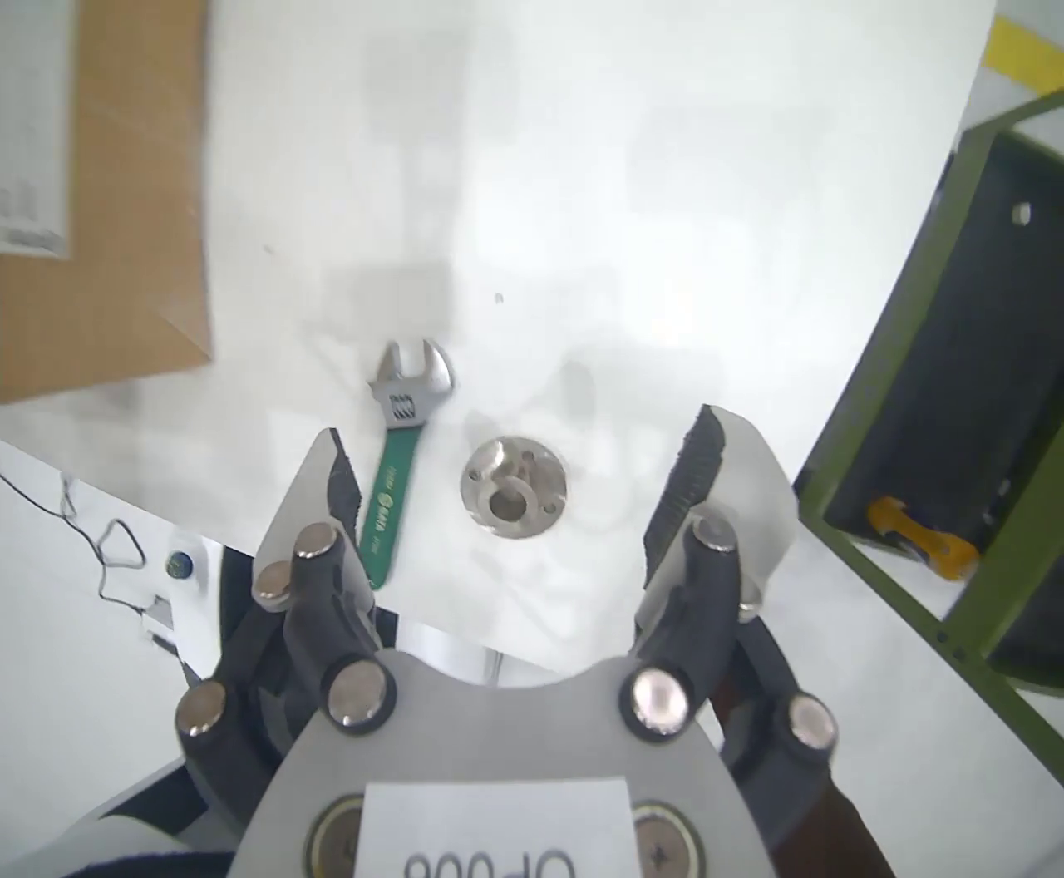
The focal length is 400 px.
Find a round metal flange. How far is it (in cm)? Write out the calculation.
Position in the image: (512, 485)
Edge pixels: (470, 457), (559, 516)
Span in pixels = √((559 - 470)² + (516 - 457)²) = 107 px
Actual span ≈ 5.6 cm
Distance from the camera = focal length × actual span / span in pixels = 400 × 5.6 / 107 = 20.9 cm
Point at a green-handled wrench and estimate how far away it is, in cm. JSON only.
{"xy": [399, 454], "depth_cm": 21.4}
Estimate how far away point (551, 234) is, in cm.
17.9
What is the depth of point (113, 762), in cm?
144.1
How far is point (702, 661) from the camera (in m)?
0.064
